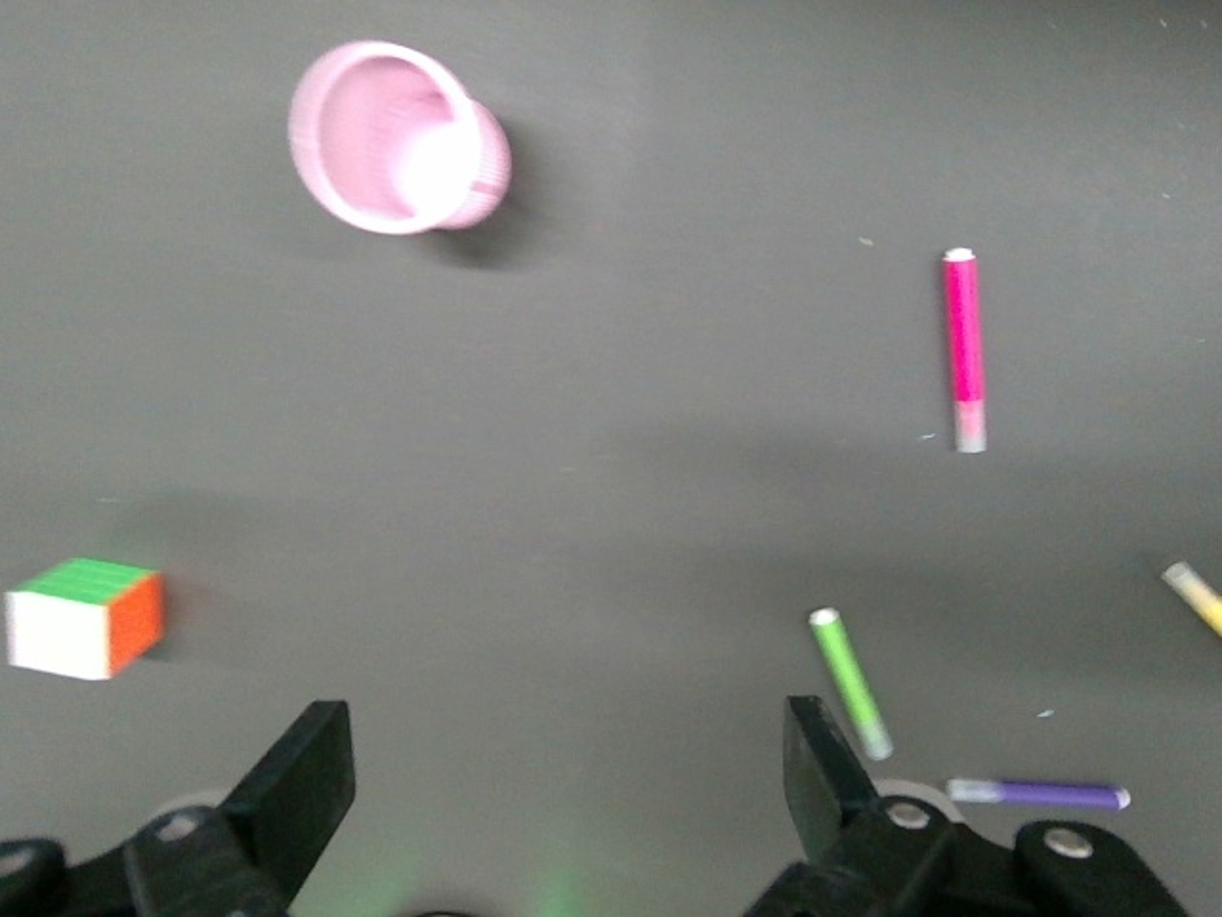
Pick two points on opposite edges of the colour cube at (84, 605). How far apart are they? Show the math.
Real size ~ 8.8 cm
Edges: (84, 558), (84, 677)
Apparent size = 677 - 558 = 119 px
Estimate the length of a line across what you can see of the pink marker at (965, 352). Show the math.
Real size ~ 13.3 cm
Edges: (958, 248), (973, 450)
Apparent size = sqrt((973 - 958)**2 + (450 - 248)**2) = 203 px
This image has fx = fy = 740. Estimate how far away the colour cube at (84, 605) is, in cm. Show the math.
Distance from the camera = focal length * real size / apparent size = 740 * 8.8 / 119 = 54.7 cm
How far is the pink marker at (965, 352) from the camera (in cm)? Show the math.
Distance from the camera = focal length * real size / apparent size = 740 * 13.3 / 203 = 48.5 cm
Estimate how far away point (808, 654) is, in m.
0.550
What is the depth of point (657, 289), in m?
0.480
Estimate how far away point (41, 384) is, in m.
0.517
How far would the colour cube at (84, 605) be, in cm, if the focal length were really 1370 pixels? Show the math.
Distance from the camera = focal length * real size / apparent size = 1370 * 8.8 / 119 = 101.3 cm
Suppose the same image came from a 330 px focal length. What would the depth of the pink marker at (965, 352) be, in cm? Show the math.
Distance from the camera = focal length * real size / apparent size = 330 * 13.3 / 203 = 21.6 cm
